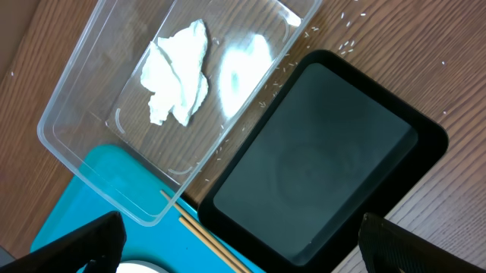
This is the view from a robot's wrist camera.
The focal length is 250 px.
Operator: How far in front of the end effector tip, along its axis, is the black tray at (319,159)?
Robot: Still 8.4 in.
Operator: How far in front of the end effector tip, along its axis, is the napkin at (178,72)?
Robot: Still 10.2 in.
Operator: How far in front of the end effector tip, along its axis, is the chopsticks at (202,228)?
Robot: Still 8.3 in.
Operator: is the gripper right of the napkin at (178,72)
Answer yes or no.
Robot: Yes
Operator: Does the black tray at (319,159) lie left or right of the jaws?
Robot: My answer: right.
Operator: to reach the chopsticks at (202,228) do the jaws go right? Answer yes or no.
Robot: No
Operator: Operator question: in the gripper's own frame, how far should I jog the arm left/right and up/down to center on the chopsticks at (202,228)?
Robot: Shift 2.4 in left and 8.5 in down.
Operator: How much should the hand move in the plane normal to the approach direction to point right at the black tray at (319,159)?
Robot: The gripper should go 4.0 in right and 3.7 in down.
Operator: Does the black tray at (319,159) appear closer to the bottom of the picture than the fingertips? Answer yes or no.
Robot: No.
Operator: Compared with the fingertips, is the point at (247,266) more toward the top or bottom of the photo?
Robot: The point at (247,266) is closer to the bottom edge than the fingertips.
